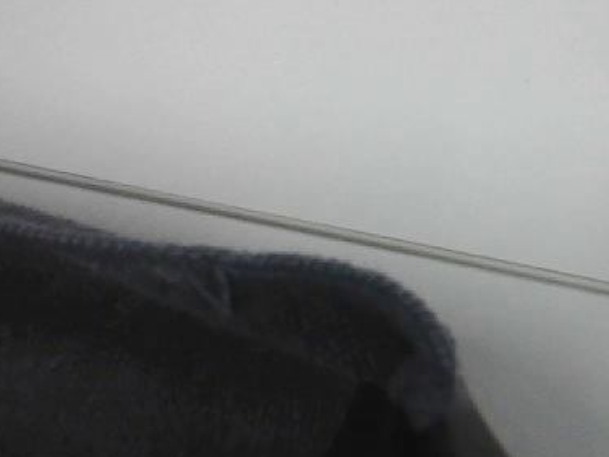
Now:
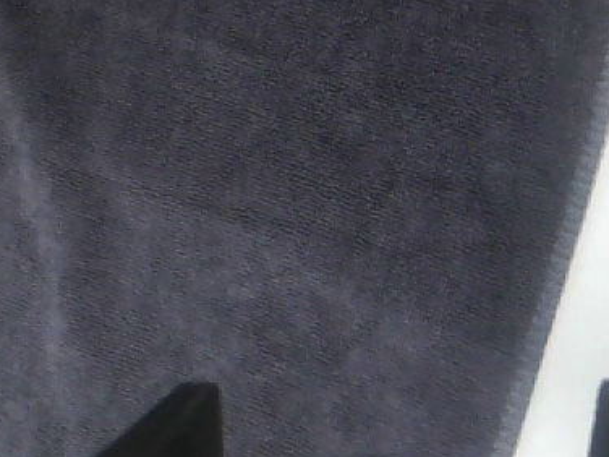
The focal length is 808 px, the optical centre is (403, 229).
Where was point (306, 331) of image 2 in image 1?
out of view
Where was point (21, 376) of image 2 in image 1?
out of view
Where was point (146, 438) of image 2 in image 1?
on the gripper
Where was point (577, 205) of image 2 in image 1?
out of view
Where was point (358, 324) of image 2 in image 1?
out of view
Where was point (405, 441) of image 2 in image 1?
out of view
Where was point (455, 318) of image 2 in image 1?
out of view
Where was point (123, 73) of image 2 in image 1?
out of view
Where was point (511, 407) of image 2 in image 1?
out of view
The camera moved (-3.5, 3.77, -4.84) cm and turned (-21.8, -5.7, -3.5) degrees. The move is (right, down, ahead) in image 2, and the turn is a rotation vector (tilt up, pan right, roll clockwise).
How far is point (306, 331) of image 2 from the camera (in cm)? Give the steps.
In image 1: out of view, so can't triangulate
Estimated depth ≈ 22.8 cm
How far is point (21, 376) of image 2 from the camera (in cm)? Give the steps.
In image 1: out of view, so can't triangulate
Estimated depth ≈ 24.3 cm
